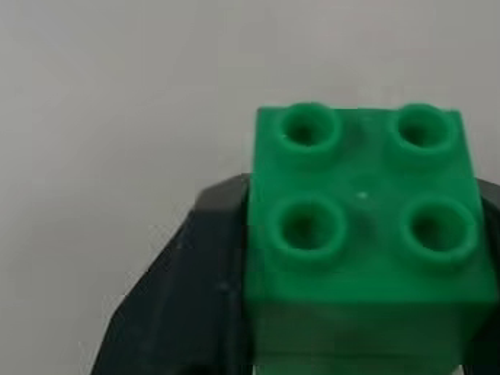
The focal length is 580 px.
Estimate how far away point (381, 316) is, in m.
0.07
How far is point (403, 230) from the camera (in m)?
0.07
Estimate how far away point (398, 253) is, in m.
0.07
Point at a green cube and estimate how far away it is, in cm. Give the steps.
Pixel: (362, 244)
Edges: (249, 248), (487, 248)
Span in the image = 487 − 249 = 238 px
Physical span ≈ 3.0 cm
Depth = focal length × physical span ÷ span in the image = 580 × 3.0 ÷ 238 = 7.3 cm
